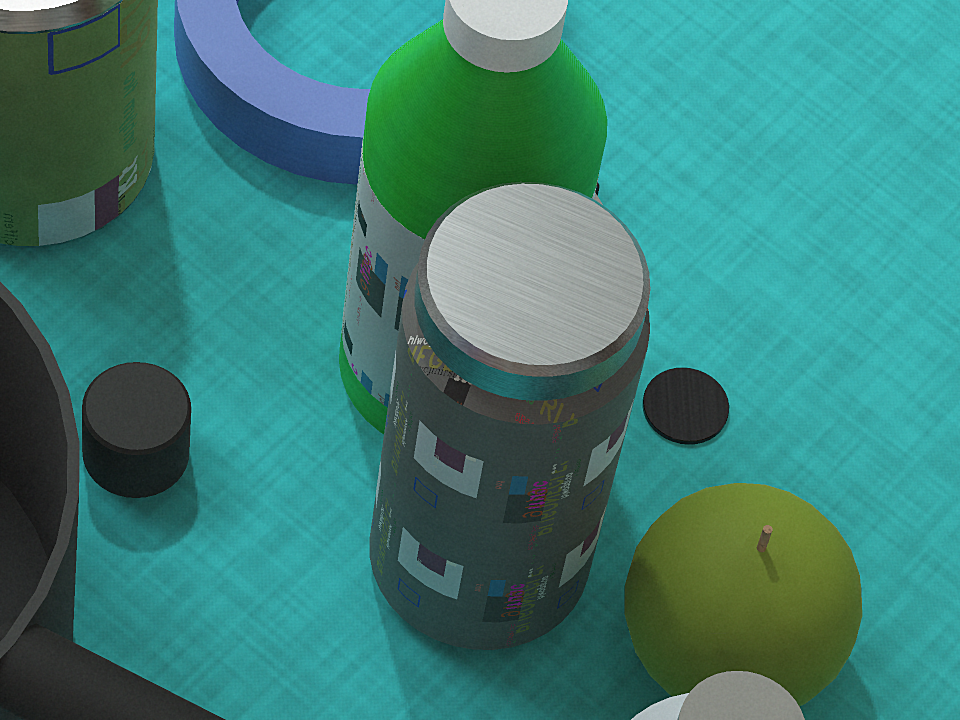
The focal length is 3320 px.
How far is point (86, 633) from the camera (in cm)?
90.6
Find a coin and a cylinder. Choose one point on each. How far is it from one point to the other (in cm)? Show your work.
Coin: at (685, 405), depth ≈ 96.1 cm
Cylinder: at (136, 429), depth ≈ 91.1 cm
Difference in the image plane ≈ 15.4 cm
Depth difference = 96.1 − 91.1 = 5.0 cm
Straight-line distance = √(difference in the image plane² + depth difference²) = √(15.4² + 5.0²) = 16.2 cm
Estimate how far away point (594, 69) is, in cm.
102.6
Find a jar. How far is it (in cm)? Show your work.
Location: (507, 412)
Edge pixels: (389, 397), (624, 434)
Apparent size = √((624 − 389)² + (434 − 397)²) = 238 px
Real size ≈ 6.0 cm
Distance = focal length × real size / apparent size = 3320 × 6.0 / 238 = 83.7 cm
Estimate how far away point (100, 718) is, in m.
0.78
